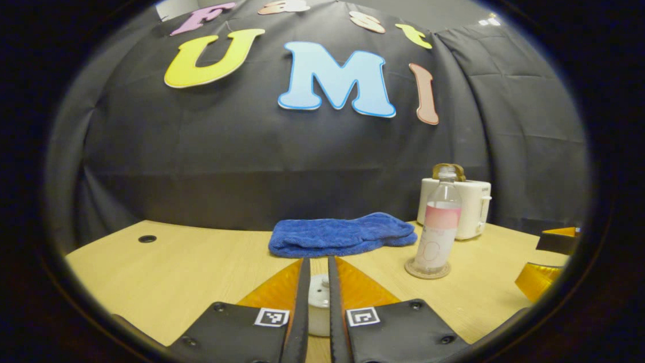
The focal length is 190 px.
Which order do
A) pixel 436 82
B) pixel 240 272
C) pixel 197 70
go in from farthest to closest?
pixel 436 82, pixel 197 70, pixel 240 272

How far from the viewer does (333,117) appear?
51.1cm

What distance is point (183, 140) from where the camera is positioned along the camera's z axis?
1.339 ft

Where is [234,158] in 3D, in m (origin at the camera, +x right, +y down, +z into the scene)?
(-0.241, -0.070, 0.457)

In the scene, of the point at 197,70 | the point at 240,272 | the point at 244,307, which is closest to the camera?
the point at 244,307

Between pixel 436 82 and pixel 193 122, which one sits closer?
pixel 193 122

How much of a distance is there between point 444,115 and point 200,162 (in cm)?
93.6

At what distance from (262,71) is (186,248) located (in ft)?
1.967

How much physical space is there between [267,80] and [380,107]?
37.3cm

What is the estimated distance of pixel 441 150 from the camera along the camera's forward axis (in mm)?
623

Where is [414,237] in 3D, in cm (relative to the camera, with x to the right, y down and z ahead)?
(23.5, 16.1, 40.6)

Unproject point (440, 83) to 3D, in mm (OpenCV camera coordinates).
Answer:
(556, -517, 603)

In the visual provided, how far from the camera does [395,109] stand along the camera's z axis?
1.831ft

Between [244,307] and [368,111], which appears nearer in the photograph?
[244,307]

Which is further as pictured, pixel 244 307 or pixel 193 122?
pixel 193 122

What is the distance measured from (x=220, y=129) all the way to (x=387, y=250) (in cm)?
56.5

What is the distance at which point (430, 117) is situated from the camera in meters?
0.599

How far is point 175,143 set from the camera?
0.400 meters

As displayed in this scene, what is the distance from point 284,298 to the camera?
0.077m

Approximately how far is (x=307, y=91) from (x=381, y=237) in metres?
0.500

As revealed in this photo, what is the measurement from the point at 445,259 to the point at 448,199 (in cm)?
12.5

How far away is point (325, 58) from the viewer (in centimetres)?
48.9

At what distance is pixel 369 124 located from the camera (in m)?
0.539
